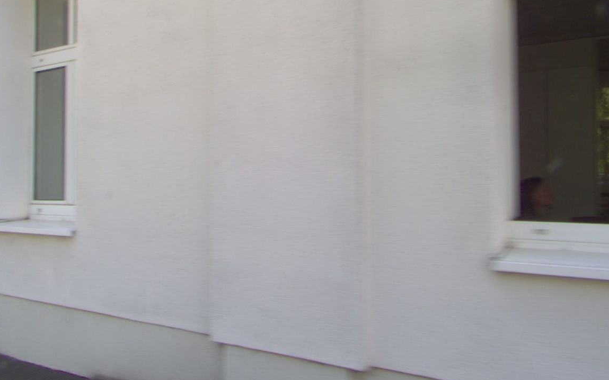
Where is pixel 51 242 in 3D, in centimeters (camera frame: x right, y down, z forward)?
(-188, 38, 377)

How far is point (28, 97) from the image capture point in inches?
178

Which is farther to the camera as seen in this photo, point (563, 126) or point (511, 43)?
point (563, 126)

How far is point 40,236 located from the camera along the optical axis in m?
3.81

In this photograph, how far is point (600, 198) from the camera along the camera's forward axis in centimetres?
655

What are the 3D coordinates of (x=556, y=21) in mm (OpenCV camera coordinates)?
(2799, -1820, 5920)

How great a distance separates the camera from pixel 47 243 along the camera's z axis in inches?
149

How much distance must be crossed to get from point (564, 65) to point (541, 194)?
365 centimetres

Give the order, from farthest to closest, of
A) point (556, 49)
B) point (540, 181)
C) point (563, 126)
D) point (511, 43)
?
point (556, 49) → point (563, 126) → point (540, 181) → point (511, 43)

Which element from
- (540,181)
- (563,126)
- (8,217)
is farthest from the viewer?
(563,126)

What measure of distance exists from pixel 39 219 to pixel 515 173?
385 centimetres

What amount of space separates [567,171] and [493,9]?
4.78m

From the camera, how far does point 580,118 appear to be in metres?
6.39

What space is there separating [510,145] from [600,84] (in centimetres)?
483

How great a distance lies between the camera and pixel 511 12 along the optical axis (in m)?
2.70

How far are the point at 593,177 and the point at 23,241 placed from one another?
609 cm

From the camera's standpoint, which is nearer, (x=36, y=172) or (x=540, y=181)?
(x=540, y=181)

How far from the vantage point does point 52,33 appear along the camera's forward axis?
187 inches

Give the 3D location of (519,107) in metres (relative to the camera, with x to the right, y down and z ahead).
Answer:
(1.08, -0.41, 2.69)

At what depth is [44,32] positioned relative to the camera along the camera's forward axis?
15.2ft

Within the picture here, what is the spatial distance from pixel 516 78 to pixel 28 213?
13.4 ft

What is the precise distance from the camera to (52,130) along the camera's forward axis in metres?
4.75

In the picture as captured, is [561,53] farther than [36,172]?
Yes
